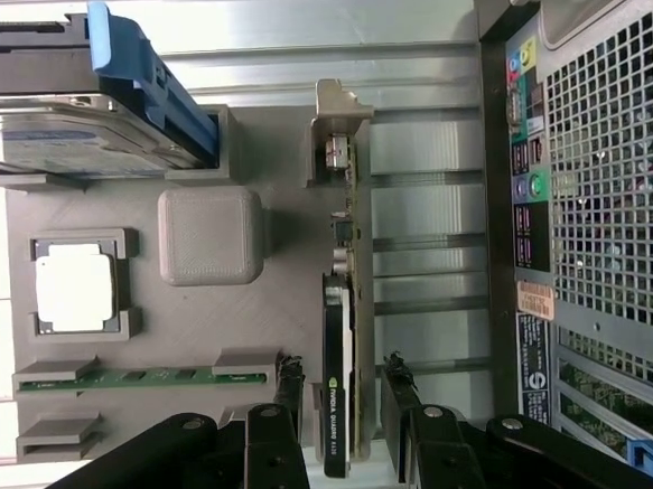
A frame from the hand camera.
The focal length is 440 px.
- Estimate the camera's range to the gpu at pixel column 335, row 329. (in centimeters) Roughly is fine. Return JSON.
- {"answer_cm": 19}
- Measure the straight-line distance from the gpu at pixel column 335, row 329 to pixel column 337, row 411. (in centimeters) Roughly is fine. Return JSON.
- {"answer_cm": 4}
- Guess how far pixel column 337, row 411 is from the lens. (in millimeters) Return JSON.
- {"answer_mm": 196}
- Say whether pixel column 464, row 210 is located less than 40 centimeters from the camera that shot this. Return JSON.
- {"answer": true}
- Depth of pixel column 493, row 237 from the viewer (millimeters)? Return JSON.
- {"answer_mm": 260}
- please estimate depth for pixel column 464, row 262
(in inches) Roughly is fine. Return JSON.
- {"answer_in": 11}
